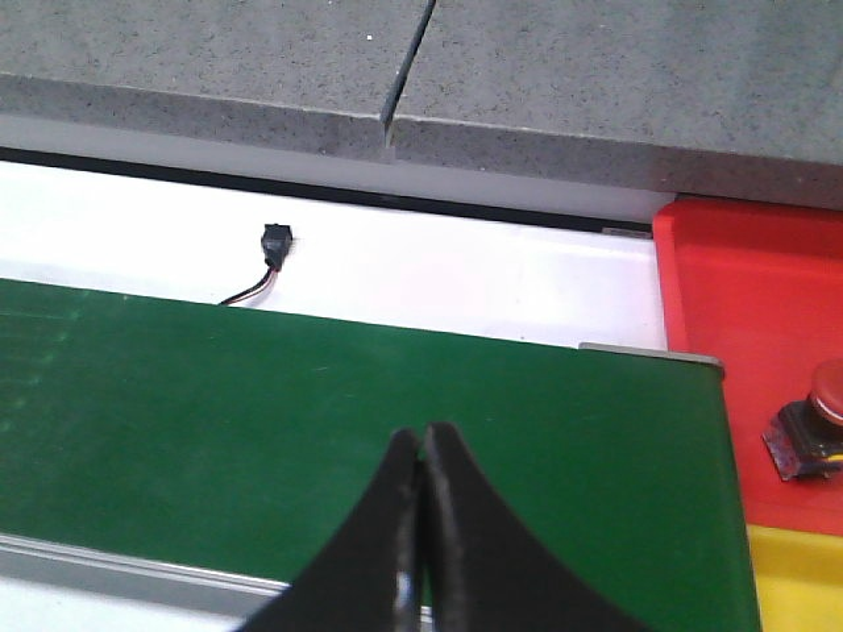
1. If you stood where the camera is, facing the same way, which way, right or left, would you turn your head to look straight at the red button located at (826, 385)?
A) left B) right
B) right
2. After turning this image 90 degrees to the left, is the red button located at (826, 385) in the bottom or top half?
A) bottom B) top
B) top
